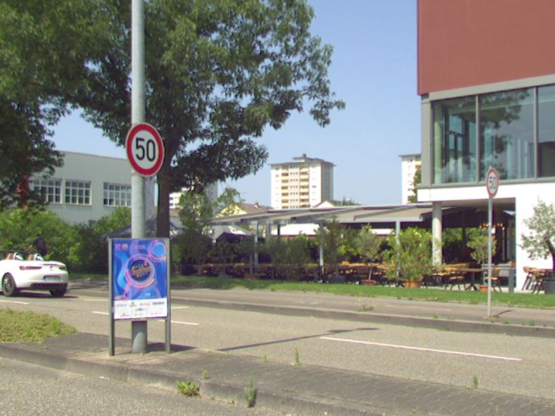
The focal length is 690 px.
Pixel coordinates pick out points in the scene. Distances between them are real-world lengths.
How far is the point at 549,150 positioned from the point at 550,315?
25.3 metres

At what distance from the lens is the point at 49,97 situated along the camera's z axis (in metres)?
23.9

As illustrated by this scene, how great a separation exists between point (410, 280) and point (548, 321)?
30.5 feet

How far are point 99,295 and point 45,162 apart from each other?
14.0 meters

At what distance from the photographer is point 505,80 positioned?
25.1 metres

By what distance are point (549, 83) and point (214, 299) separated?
13.9 metres

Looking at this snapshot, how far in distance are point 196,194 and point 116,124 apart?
474 cm

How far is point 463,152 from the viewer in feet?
108

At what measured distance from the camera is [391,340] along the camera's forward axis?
37.1 feet

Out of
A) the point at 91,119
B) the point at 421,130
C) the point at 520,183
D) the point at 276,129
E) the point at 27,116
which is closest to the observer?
the point at 276,129

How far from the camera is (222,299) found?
18660mm

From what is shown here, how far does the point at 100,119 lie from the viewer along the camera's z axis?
93.6 ft

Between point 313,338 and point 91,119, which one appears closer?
point 313,338

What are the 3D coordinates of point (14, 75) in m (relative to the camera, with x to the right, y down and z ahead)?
(-7.59, -3.71, 19.39)

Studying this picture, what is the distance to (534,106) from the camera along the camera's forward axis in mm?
24455

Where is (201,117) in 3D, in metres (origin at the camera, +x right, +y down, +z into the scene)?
(-2.54, -2.91, 22.61)

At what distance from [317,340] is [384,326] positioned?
3829mm

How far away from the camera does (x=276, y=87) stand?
2011 centimetres

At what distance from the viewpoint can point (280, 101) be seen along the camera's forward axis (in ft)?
73.6

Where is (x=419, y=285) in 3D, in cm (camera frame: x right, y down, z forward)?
(466, 247, 2288)

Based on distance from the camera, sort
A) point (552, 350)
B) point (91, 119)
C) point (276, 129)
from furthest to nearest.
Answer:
point (91, 119) → point (276, 129) → point (552, 350)

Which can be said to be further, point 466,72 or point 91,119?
point 91,119

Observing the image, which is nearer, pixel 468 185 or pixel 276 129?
pixel 276 129
